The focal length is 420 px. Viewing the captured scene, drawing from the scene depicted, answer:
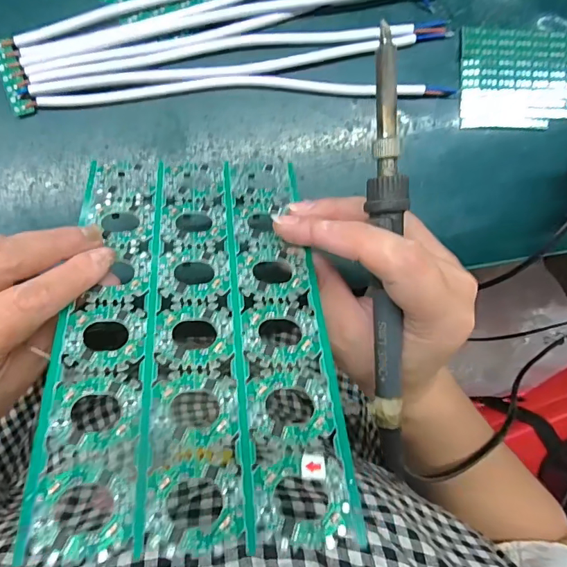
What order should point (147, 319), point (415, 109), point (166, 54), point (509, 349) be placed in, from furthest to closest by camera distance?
point (509, 349), point (415, 109), point (166, 54), point (147, 319)

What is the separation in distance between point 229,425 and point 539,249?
271 millimetres

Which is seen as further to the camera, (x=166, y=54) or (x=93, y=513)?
(x=166, y=54)

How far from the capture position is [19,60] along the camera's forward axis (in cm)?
25.9

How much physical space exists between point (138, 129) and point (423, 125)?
0.660 ft

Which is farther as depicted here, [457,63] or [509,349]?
[509,349]

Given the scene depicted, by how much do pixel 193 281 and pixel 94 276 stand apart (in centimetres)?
4.6

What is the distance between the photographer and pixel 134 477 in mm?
150

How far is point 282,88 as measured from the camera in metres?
0.30

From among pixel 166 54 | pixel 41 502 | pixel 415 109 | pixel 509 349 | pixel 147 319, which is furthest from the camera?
pixel 509 349

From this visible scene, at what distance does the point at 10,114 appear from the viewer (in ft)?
0.86

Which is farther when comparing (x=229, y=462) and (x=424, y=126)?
(x=424, y=126)

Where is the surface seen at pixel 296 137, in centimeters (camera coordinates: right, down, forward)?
(0.7, -10.2, 30.0)

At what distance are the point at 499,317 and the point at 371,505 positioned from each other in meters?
0.53

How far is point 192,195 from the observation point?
0.24 meters

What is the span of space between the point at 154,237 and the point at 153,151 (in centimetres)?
9.5

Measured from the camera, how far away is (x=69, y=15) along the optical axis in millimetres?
269

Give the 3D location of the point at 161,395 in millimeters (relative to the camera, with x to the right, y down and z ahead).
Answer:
(-51, 46, 168)

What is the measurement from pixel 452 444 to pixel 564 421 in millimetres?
480

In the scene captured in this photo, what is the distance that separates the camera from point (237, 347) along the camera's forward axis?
18.6 centimetres

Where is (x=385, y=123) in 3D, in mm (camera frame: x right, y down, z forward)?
(43, -70, 193)

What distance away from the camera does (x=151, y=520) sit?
0.471 feet

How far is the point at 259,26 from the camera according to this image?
0.972 feet
